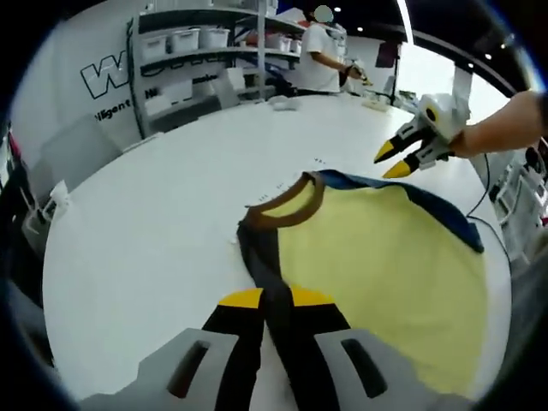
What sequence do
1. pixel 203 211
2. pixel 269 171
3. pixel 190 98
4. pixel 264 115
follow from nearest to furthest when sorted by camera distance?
pixel 203 211, pixel 269 171, pixel 264 115, pixel 190 98

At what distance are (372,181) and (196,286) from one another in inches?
13.09

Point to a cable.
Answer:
(489, 226)

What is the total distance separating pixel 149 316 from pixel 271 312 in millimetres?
146

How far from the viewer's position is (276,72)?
8.524ft

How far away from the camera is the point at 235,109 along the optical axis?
78.5cm

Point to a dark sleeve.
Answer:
(260,257)

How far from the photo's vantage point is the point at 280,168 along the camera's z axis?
36.0 cm

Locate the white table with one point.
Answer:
(163, 214)

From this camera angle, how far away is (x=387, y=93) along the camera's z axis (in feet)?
4.958

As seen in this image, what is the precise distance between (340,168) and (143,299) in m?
0.413

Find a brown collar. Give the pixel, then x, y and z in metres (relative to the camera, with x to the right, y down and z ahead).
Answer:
(287,210), at (0.014, 0.007, 0.264)

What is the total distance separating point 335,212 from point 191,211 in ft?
0.733

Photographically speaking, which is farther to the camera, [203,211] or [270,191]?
[270,191]

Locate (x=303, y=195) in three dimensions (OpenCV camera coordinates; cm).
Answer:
(4.2, -1.6, 28.8)

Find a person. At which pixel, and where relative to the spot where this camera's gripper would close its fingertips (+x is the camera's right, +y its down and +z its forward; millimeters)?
(318, 55), offset (309, -1156, 848)

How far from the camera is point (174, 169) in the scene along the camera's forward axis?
1.210 ft

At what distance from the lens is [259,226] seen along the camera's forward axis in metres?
0.241

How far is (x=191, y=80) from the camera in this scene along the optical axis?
153.5cm

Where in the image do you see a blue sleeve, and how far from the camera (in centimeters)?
(427, 202), 26.2 centimeters

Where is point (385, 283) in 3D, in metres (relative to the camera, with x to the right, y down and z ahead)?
(0.129, 0.093, 0.174)

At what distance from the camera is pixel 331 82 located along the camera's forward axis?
1202 millimetres

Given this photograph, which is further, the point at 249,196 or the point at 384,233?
the point at 249,196
